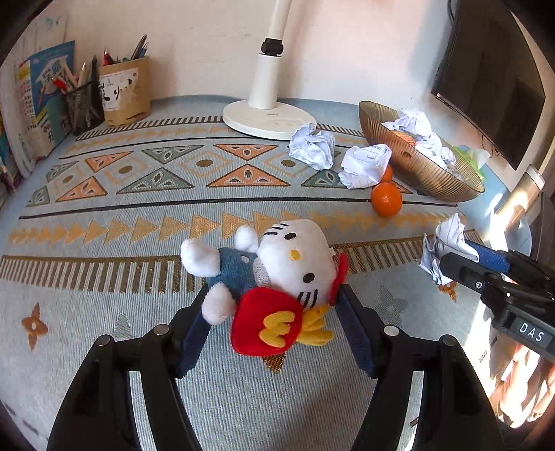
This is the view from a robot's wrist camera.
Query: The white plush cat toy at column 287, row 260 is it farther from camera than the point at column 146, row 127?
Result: no
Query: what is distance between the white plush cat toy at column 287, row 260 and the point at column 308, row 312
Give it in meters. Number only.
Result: 0.030
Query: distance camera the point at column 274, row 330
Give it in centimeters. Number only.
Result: 9.4
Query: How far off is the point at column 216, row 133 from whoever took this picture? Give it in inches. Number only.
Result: 11.1
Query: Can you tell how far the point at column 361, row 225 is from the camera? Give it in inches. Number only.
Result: 8.2
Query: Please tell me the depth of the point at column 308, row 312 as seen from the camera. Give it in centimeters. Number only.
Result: 10.6
